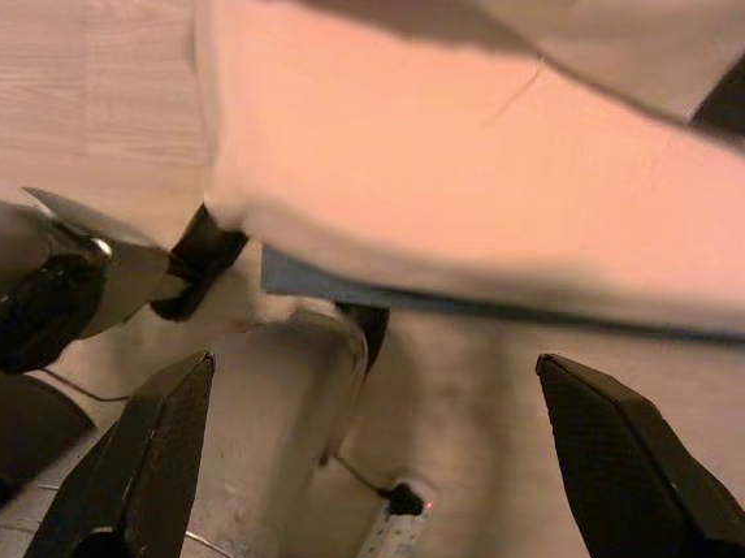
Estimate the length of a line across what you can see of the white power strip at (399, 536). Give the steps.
Actual size ≈ 6.0 cm
Opposite edges: (373, 522), (414, 544)
Apparent size = √((414 - 373)² + (544 - 522)²) = 47 px
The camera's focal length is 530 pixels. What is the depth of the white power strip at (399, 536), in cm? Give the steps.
Depth = focal length · actual size / apparent size = 530 · 6.0 / 47 = 67.7 cm
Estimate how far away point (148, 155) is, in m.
0.590
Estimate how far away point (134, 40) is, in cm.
57.7
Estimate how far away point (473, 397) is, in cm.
63.0
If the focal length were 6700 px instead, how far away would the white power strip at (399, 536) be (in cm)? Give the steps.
Depth = focal length · actual size / apparent size = 6700 · 6.0 / 47 = 855.3 cm
